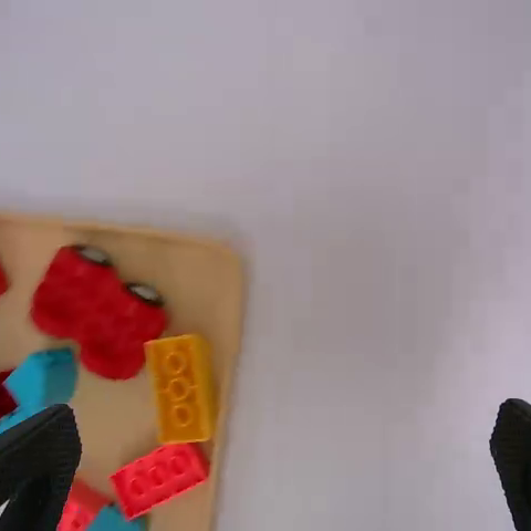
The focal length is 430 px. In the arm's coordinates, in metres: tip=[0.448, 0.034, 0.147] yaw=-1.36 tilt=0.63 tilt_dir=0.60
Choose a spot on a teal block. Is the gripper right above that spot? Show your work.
Teal block: pixel (45, 376)
Going straight down, the gripper lands at: (363, 359)
Error right in the image: about -0.202 m
Error up in the image: about -0.012 m
Image right, in the arm's axes = (cos(yaw), sin(yaw)) = (cos(-1.36), sin(-1.36)) = (0.209, -0.978)
Image up, in the arm's axes = (-sin(yaw), cos(yaw)) = (0.978, 0.209)
Move = error right * image right + error up * image up = -0.202 * (0.209, -0.978) + (-0.012) * (0.978, 0.209) = (-0.054, 0.195) m
New position = tip + move = (0.448, 0.034) + (-0.054, 0.195) = (0.394, 0.229) m
Length of the move = sqrt((-0.054)^2 + 0.195^2) = 0.202 m
Lined up (within 0.02 m)? 0.202 >= 0.02, so no
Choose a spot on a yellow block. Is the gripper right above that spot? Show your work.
Yellow block: pixel (181, 387)
Going straight down, the gripper lands at: (363, 359)
Error right in the image: about -0.110 m
Error up in the image: about -0.017 m
Image right, in the arm's axes = (cos(yaw), sin(yaw)) = (cos(-1.36), sin(-1.36)) = (0.209, -0.978)
Image up, in the arm's axes = (-sin(yaw), cos(yaw)) = (0.978, 0.209)
Move = error right * image right + error up * image up = -0.110 * (0.209, -0.978) + (-0.017) * (0.978, 0.209) = (-0.040, 0.104) m
New position = tip + move = (0.448, 0.034) + (-0.040, 0.104) = (0.408, 0.138) m
Length of the move = sqrt((-0.040)^2 + 0.104^2) = 0.111 m
Lined up (within 0.02 m)? 0.111 >= 0.02, so no
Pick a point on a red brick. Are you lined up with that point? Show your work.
Red brick: pixel (159, 477)
Going straight down, the gripper lands at: (363, 359)
Error right in the image: about -0.132 m
Error up in the image: about -0.077 m
Image right, in the arm's axes = (cos(yaw), sin(yaw)) = (cos(-1.36), sin(-1.36)) = (0.209, -0.978)
Image up, in the arm's axes = (-sin(yaw), cos(yaw)) = (0.978, 0.209)
Move = error right * image right + error up * image up = -0.132 * (0.209, -0.978) + (-0.077) * (0.978, 0.209) = (-0.103, 0.113) m
New position = tip + move = (0.448, 0.034) + (-0.103, 0.113) = (0.345, 0.147) m
Length of the move = sqrt((-0.103)^2 + 0.113^2) = 0.153 m
Lined up (within 0.02 m)? 0.153 >= 0.02, so no
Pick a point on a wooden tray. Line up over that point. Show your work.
Wooden tray: pixel (226, 322)
Going straight down, the gripper lands at: (363, 359)
Error right in the image: about -0.087 m
Error up in the image: about 0.023 m
Image right, in the arm's axes = (cos(yaw), sin(yaw)) = (cos(-1.36), sin(-1.36)) = (0.209, -0.978)
Image up, in the arm's axes = (-sin(yaw), cos(yaw)) = (0.978, 0.209)
Move = error right * image right + error up * image up = -0.087 * (0.209, -0.978) + 0.023 * (0.978, 0.209) = (0.004, 0.090) m
New position = tip + move = (0.448, 0.034) + (0.004, 0.090) = (0.452, 0.124) m
Length of the move = sqrt(0.004^2 + 0.090^2) = 0.090 m
Already lined up (within 0.02 m)? 0.090 >= 0.02, so no
